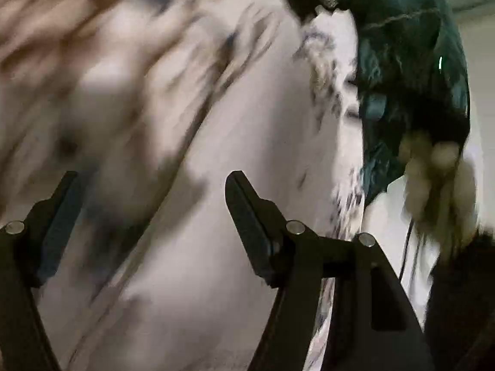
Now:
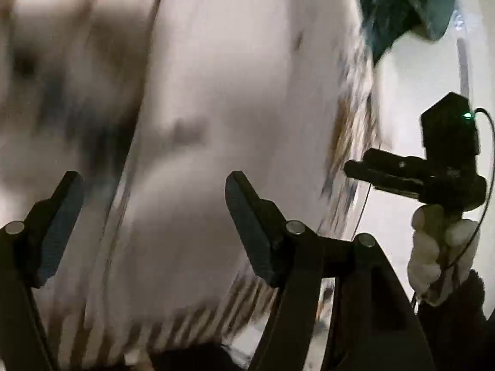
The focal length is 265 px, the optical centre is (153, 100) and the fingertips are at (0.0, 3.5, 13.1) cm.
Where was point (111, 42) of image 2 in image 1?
[146, 154]
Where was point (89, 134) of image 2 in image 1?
[102, 228]
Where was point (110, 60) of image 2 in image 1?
[140, 169]
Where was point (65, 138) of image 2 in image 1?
[82, 221]
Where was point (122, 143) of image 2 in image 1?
[130, 239]
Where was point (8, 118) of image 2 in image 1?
[36, 184]
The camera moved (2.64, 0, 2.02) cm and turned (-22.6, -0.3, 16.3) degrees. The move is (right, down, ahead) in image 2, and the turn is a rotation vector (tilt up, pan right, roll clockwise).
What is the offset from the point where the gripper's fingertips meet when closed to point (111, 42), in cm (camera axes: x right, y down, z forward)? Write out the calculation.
Match in image 1: (146, 154)
Lens distortion: small
Without the rotation = (146, 154) rotated by (22.6, 0.3, -16.3) degrees = (148, 49)
Parallax in x = 148 − 111 = 37 px
Pixels from centre = 148 − 153 = -5 px
Depth = (focal length × move right − pixels from centre × move ahead) / parallax = (265 × 2.64 − (-5) × 2.02) / 37 = (699.6 − (-10.1)) / 37 = 709.7 / 37 = 19.2 cm
Right of the camera = (x − centre x) × depth / focal length = (111 − 153) × 19.2 / 265 = -3.0 cm
Down from the camera = (y − centre y) × depth / focal length = (42 − 100) × 19.2 / 265 = -4.2 cm
From the fingertips = (right, down, depth) − fingertips = (-3.0, -4.2, 19.2) − (0.0, 3.5, 13.1) = (-3.0, -7.7, 6.1) cm
If I closed now, would that point be between the fingertips? no
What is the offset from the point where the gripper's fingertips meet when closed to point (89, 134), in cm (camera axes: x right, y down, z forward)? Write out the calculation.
Match in image 1: (102, 228)
Lens distortion: large, but it mostly cancels out here
Without the rotation = (102, 228) rotated by (22.6, 0.3, -16.3) degrees = (129, 124)
Parallax in x = 129 − 89 = 40 px
Pixels from centre = 129 − 153 = -24 px
Depth = (focal length × move right − pixels from centre × move ahead) / parallax = (265 × 2.64 − (-24) × 2.02) / 40 = (699.6 − (-48.48)) / 40 = 748.08 / 40 = 18.7 cm
Right of the camera ≈ -4.7 cm
Down from the camera ≈ 2.4 cm
From the fingertips = (right, down, depth) − fingertips = (-4.7, 2.4, 18.7) − (0.0, 3.5, 13.1) = (-4.7, -1.1, 5.6) cm
If I closed now, would that point be between the fingertips? no
